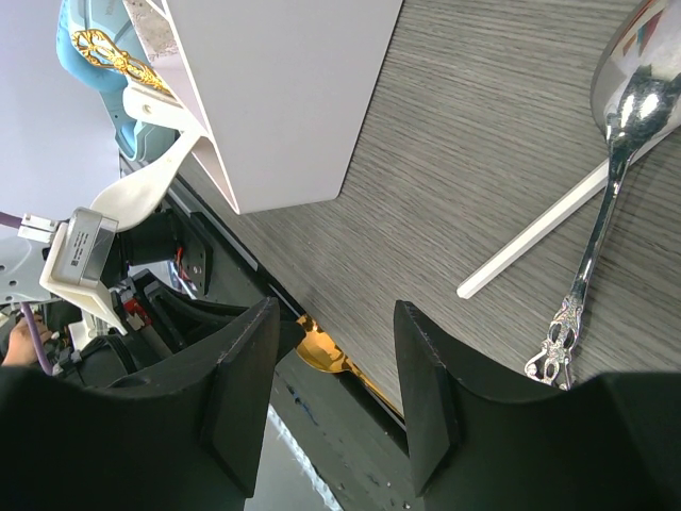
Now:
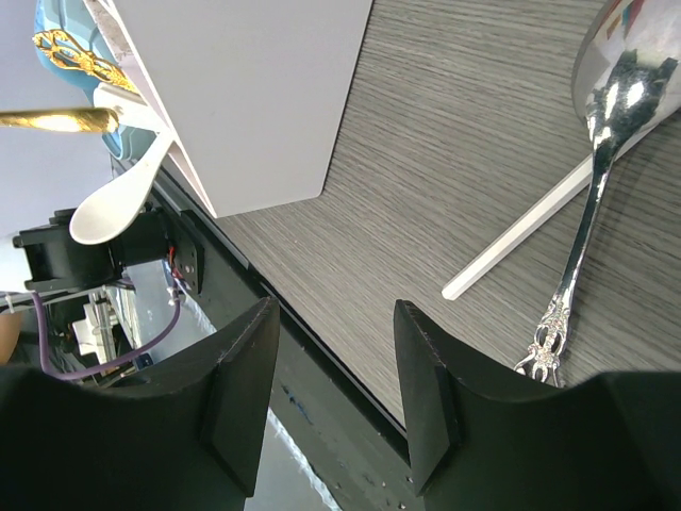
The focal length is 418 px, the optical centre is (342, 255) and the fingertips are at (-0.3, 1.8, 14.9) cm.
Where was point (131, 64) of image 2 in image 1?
[163, 65]
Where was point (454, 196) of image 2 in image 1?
[472, 199]
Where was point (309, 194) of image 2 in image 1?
[326, 196]
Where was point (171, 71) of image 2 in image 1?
[212, 70]
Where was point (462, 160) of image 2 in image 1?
[480, 164]
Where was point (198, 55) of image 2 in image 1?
[237, 56]
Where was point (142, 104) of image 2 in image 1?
[170, 104]
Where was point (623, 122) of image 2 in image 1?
[639, 129]
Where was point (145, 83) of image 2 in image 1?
[185, 80]
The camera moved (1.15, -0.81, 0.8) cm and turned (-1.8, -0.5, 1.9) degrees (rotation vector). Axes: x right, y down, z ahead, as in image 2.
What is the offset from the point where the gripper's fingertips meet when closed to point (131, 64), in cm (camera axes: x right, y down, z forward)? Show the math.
Match in image 1: (163, 65)
Lens distortion: small
Corrected for the turn = (163, 65) rotated by (1.8, 0.5, -1.9) degrees = (158, 56)
Parallax in x = 158 - 131 = 27 px
Pixels from centre = 158 - 342 = -184 px
Depth = (focal length * move right - pixels from centre * move ahead) / parallax = (418 * 1.15 - (-184) * 0.8) / 27 = (480.7 - (-147.2)) / 27 = 627.9 / 27 = 23.3 cm
Right of the camera ≈ -11.9 cm
Down from the camera ≈ -10.8 cm
From the fingertips = (right, down, depth) - fingertips = (-11.9, -10.8, 23.3) - (-0.3, 1.8, 14.9) = (-11.6, -12.6, 8.4) cm
Between the fingers? no
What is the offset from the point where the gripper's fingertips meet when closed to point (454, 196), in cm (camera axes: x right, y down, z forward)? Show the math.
Match in image 1: (472, 199)
Lens distortion: small
Corrected for the turn = (472, 199) rotated by (1.8, 0.5, -1.9) degrees = (474, 181)
Parallax in x = 474 - 454 = 20 px
Pixels from centre = 474 - 342 = 132 px
Depth = (focal length * move right - pixels from centre * move ahead) / parallax = (418 * 1.15 - 132 * 0.8) / 20 = (480.7 - 105.6) / 20 = 375.1 / 20 = 18.8 cm
Right of the camera = (x - centre x) * depth / focal length = (454 - 342) * 18.8 / 418 = 5.0 cm
Down from the camera = (y - centre y) * depth / focal length = (196 - 255) * 18.8 / 418 = -2.7 cm
From the fingertips = (right, down, depth) - fingertips = (5.0, -2.7, 18.8) - (-0.3, 1.8, 14.9) = (5.3, -4.5, 3.9) cm
Between the fingers? no
